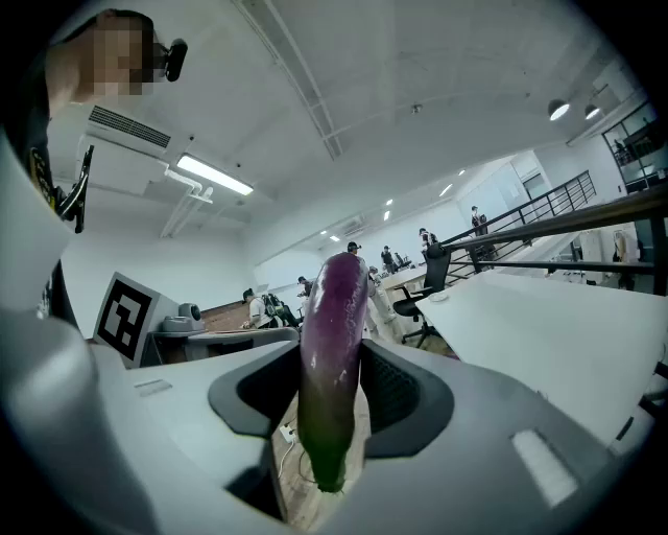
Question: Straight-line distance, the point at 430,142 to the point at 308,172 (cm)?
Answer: 266.8 cm.

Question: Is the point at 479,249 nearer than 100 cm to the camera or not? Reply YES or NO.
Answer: NO.

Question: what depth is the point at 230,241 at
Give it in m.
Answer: 3.326 m.

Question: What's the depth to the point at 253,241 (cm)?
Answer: 360.0 cm.

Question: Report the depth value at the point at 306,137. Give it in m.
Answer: 2.208 m.

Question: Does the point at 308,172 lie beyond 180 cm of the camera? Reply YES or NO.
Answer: YES.

